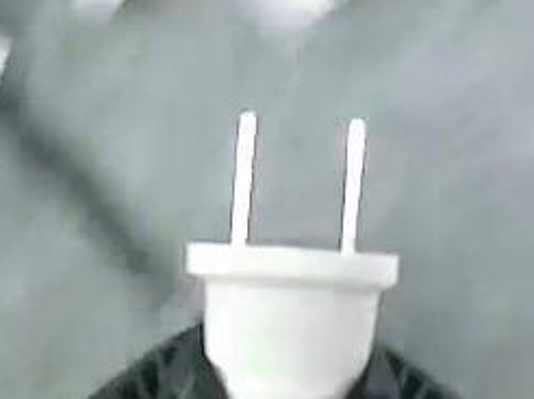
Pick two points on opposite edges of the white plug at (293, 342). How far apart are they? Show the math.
True size: about 2.1 cm
Edges: (207, 358), (374, 329)
Size in the image = sqrt((374 - 207)^2 + (358 - 329)^2) = 169 px
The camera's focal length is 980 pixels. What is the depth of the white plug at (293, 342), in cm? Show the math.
Depth = focal length * true size / size in the image = 980 * 2.1 / 169 = 12.2 cm
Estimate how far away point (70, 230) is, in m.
0.17
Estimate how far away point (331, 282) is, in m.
0.11
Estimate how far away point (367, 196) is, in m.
0.20
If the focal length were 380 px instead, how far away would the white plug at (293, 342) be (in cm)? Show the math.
Depth = focal length * true size / size in the image = 380 * 2.1 / 169 = 4.7 cm
